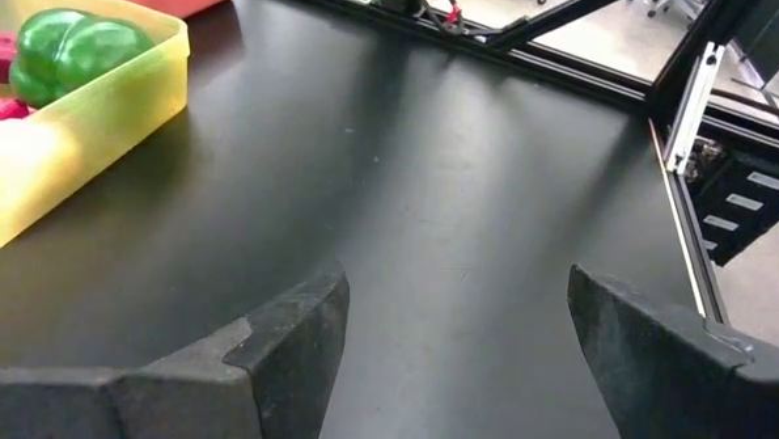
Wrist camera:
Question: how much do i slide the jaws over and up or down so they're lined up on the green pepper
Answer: Left 23.3 centimetres and up 6.1 centimetres

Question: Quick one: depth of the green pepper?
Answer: Roughly 26.9 centimetres

